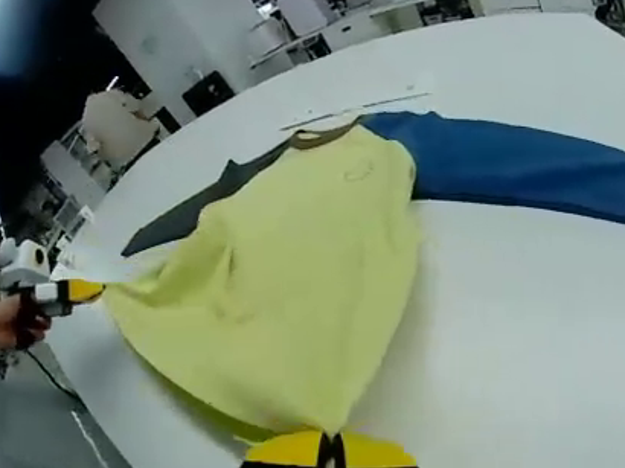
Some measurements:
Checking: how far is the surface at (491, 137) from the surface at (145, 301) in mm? roughly 382 mm
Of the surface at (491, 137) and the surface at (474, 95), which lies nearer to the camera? The surface at (491, 137) is the nearer one.
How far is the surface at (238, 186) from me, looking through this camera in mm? That's 486 mm.
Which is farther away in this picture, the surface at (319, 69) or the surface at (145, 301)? The surface at (319, 69), it's more distant.
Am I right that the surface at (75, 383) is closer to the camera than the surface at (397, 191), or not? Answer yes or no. No
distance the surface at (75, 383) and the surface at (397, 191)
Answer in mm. 547 mm
